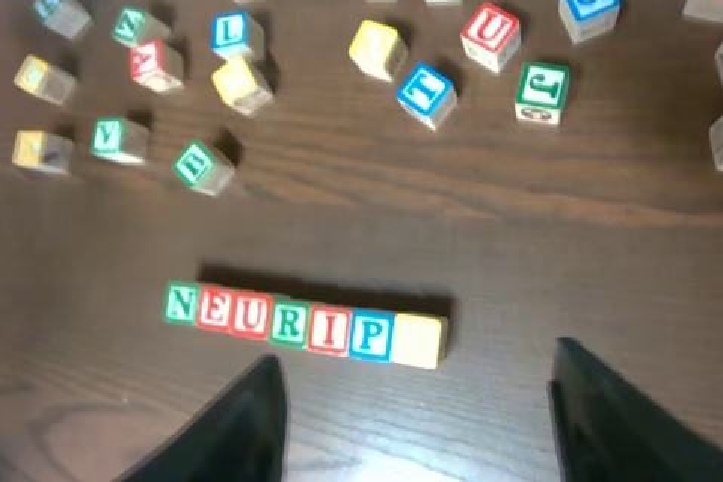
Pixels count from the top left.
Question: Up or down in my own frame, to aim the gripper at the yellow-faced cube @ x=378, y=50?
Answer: up

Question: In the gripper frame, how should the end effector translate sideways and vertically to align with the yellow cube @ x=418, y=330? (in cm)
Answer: right: 0.7, then down: 13.0

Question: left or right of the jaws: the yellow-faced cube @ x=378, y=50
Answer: left

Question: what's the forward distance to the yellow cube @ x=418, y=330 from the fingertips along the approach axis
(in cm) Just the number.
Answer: 18.2

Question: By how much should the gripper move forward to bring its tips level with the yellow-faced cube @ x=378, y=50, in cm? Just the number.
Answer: 30.0

